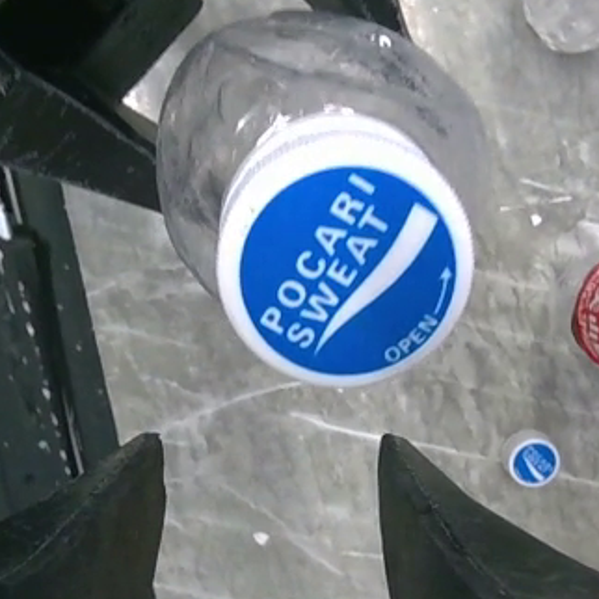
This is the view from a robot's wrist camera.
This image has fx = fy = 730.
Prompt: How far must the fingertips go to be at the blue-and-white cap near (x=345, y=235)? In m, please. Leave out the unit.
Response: 0.078

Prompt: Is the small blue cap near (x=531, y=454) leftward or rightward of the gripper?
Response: right

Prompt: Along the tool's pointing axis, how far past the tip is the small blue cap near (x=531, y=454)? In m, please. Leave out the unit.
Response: 0.146

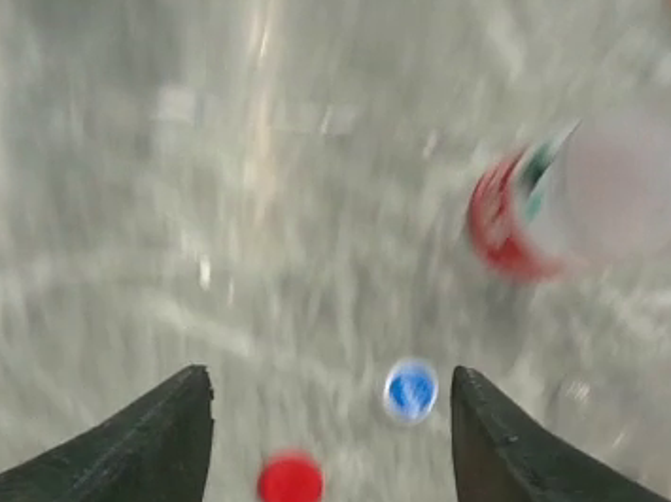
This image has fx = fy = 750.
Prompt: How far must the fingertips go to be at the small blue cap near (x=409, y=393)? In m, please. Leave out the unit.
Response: 0.246

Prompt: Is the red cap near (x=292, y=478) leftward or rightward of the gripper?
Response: left

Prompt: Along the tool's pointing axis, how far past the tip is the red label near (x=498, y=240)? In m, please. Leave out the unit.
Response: 0.156

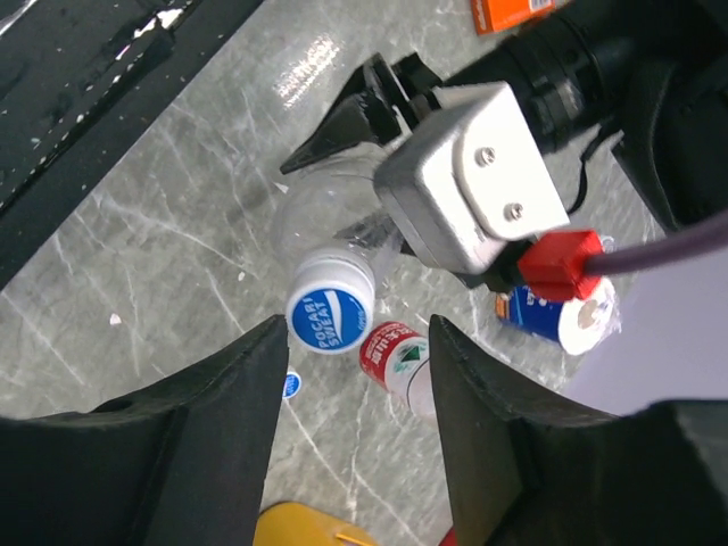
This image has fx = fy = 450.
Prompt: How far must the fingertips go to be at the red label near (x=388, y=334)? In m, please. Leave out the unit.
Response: 0.280

